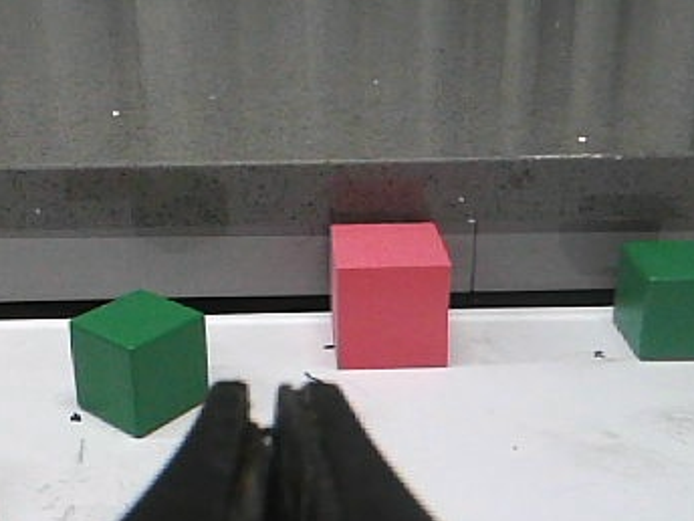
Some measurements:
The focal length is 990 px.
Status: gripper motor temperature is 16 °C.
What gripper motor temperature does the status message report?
The reported gripper motor temperature is 16 °C.
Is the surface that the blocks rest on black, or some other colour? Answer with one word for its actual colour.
White
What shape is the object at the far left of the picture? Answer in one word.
Cube
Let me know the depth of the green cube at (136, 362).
About 45.7 cm.
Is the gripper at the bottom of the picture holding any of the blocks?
No, the gripper isn't holding any of the blocks.
